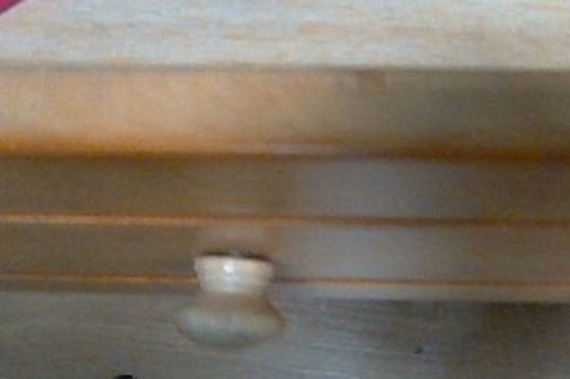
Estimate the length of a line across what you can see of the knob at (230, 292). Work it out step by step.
Physical span ≈ 2.0 cm
Opposite edges: (230, 256), (230, 347)
Apparent span = 347 - 256 = 91 px
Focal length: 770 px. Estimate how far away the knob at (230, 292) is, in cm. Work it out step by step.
Depth = focal length × physical span / apparent span = 770 × 2.0 / 91 = 16.9 cm
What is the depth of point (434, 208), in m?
0.134
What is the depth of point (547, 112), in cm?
10.7
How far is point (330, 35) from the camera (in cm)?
23.0
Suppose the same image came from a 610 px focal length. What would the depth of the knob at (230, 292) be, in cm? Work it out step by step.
Depth = focal length × physical span / apparent span = 610 × 2.0 / 91 = 13.4 cm
